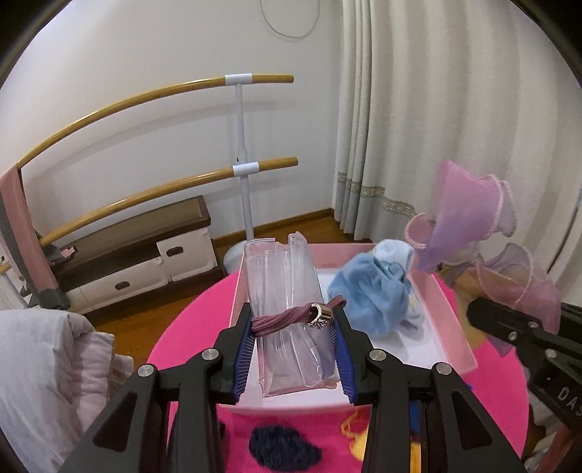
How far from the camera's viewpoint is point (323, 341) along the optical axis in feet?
0.359

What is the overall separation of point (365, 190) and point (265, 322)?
4.540ft

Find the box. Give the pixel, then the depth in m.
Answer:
(441, 315), 0.286 m

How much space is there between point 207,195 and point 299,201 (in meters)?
0.691

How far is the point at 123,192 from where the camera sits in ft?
3.380

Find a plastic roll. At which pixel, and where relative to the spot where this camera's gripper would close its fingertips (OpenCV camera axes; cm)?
[287,291], offset (-0.2, -1.4, -1.0)

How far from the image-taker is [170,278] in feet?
3.983

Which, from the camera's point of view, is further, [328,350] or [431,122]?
[431,122]

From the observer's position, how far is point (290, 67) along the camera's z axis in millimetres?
1044

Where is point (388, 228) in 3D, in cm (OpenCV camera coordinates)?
(59.7, -14.6, 132.5)

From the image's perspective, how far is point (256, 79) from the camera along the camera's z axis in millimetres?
835

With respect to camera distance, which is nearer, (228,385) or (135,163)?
(228,385)

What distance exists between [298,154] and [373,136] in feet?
1.737

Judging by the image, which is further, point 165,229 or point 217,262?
point 217,262

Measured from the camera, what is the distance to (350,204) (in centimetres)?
148.8

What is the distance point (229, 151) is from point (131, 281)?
94.2 cm

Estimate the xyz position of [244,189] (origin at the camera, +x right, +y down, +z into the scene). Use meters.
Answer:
(-0.244, -0.326, 1.149)

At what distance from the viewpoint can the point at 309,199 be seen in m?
1.728

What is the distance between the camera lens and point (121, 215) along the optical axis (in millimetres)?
1109
